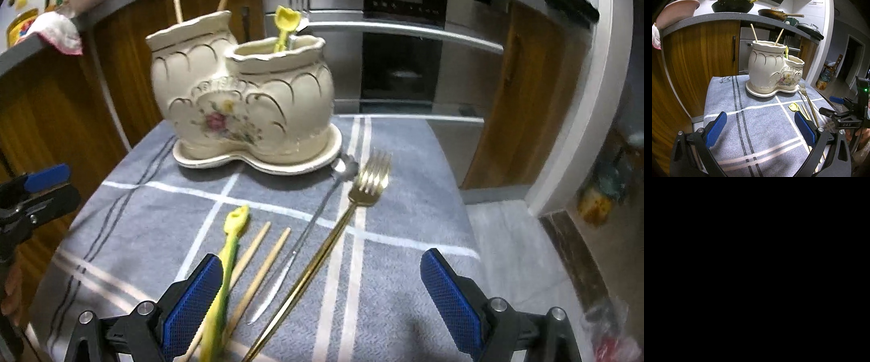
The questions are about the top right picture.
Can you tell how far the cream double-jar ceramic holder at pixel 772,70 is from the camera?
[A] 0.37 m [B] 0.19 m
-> B
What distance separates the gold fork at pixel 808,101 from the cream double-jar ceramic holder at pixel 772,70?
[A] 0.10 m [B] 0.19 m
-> B
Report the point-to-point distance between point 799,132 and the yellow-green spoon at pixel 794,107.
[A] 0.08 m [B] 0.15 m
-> A
